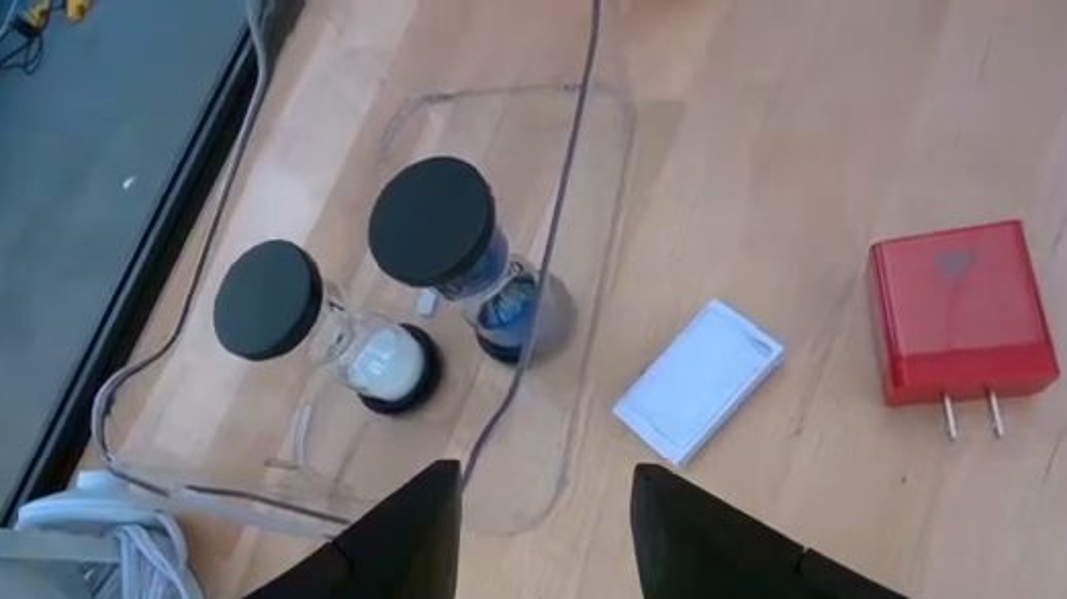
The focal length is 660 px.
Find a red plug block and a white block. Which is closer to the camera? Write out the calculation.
Red plug block: pixel (961, 313), depth ≈ 21.8 cm
White block: pixel (700, 383), depth ≈ 25.8 cm
Compare the depths: 21.8 < 25.8
Closer: red plug block
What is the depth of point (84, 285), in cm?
189.4
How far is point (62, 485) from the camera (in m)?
0.408
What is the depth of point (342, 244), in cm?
37.5
